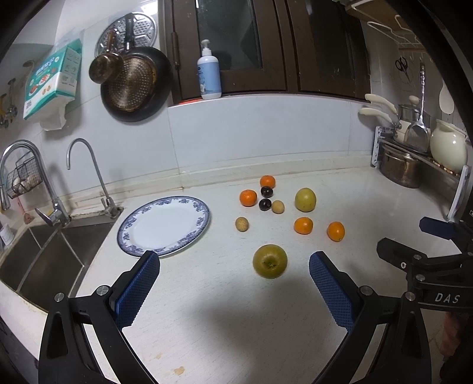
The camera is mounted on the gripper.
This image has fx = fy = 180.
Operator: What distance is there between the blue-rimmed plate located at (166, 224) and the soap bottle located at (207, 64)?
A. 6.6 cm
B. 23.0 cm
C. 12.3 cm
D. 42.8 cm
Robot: D
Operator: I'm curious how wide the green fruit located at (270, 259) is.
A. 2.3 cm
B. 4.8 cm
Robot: B
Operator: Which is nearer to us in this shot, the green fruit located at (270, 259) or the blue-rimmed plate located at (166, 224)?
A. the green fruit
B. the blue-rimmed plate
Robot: A
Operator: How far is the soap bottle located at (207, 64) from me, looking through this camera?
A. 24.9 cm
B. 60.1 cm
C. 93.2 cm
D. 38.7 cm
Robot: D
